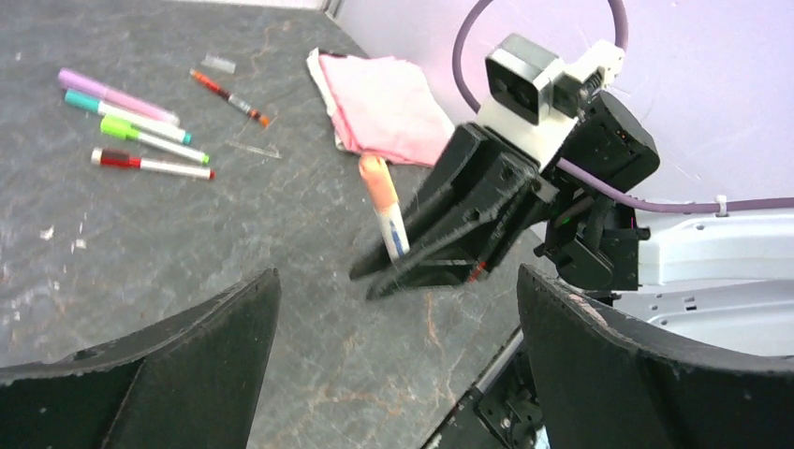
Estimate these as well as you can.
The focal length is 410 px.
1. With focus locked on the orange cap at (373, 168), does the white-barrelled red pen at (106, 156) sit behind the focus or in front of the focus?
behind the focus
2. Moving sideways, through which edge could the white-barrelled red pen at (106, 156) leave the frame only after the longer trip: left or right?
right
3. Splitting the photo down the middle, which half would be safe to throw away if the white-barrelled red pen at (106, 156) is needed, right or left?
right
